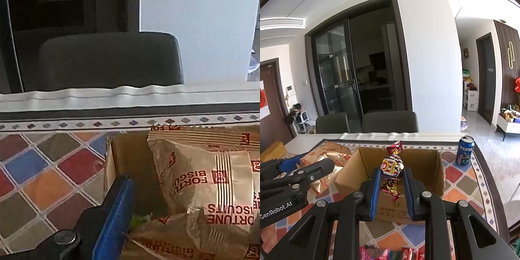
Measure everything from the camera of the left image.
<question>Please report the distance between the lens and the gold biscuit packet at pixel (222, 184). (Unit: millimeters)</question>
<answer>Approx. 102 mm</answer>
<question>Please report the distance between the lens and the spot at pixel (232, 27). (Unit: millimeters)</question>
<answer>Approx. 1330 mm</answer>
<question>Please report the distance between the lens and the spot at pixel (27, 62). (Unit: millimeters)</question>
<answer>Approx. 2473 mm</answer>
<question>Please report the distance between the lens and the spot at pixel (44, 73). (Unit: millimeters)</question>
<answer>Approx. 705 mm</answer>
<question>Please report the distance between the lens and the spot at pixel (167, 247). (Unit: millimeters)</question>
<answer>Approx. 95 mm</answer>
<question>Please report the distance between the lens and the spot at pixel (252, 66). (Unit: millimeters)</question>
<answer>Approx. 1787 mm</answer>
